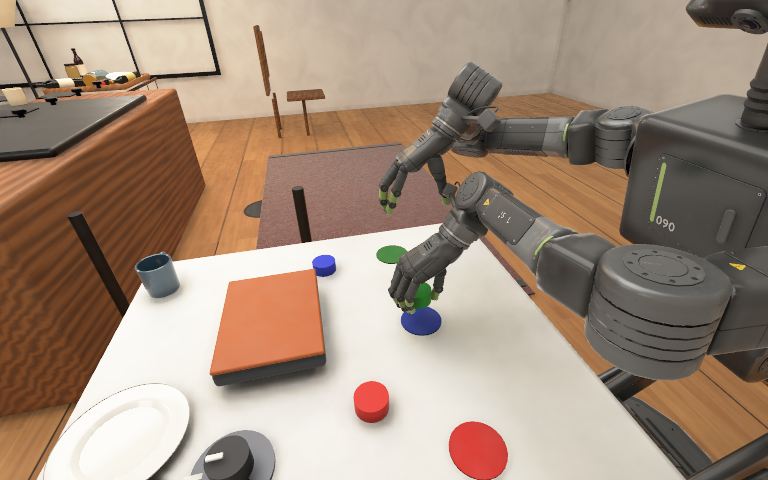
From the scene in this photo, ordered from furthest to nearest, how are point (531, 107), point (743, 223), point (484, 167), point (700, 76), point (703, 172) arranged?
point (531, 107) > point (700, 76) > point (484, 167) > point (703, 172) > point (743, 223)

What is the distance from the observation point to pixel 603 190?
2.955 metres

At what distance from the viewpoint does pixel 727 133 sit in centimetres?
50.5

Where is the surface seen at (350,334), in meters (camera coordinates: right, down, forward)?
(-0.064, 0.180, 0.707)

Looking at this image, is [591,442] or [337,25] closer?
[591,442]

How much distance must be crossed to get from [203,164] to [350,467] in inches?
153.18

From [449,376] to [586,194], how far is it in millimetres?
2780

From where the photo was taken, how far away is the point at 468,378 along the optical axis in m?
0.615

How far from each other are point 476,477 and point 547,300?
1.568m

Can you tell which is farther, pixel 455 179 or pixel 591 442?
pixel 455 179

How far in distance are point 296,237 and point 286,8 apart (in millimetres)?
3899

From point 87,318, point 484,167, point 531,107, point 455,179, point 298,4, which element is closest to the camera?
point 87,318

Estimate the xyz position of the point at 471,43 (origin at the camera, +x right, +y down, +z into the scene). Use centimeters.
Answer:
(131.3, -294.8, 557.5)

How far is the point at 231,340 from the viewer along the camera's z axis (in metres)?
0.633

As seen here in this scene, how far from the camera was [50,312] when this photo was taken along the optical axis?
1246 mm

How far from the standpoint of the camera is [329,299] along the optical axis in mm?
795

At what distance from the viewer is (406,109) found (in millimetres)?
5558

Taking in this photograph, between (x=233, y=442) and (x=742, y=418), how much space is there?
1.732 metres

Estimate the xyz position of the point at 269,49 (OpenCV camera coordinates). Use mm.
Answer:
(-1554, -2585, 5042)

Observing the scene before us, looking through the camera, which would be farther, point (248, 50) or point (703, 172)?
point (248, 50)

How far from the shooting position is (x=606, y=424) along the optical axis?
0.540 m

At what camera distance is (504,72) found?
19.380 feet

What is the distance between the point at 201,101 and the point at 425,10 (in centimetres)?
338.3
